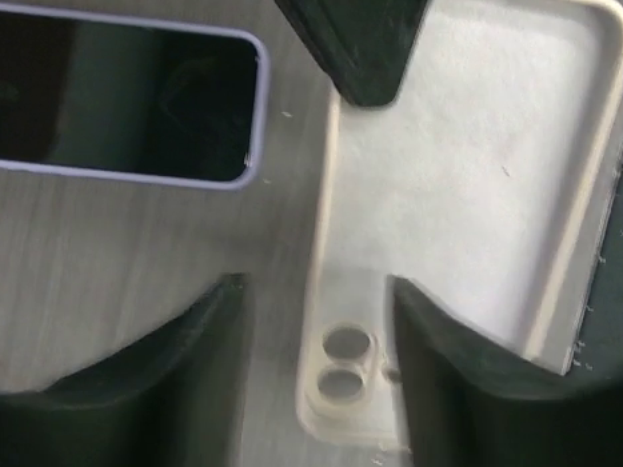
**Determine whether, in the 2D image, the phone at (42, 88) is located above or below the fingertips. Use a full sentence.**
The phone at (42, 88) appears above the fingertips in the 2D image.

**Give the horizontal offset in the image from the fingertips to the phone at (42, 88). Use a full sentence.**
Lining my fingers up with the phone at (42, 88) takes a sideways move of 12.9 centimeters to the left.

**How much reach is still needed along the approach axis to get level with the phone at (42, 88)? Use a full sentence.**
Along the tool axis, the phone at (42, 88) sits beyond the tool tip by 12.2 centimeters.

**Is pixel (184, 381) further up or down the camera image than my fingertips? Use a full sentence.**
Pixel (184, 381) is further down in the camera image.

